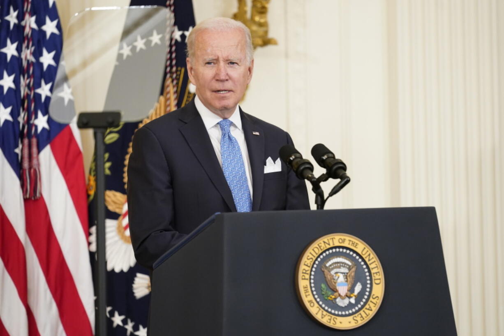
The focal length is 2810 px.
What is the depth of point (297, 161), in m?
7.076
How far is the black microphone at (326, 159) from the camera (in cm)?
709.0
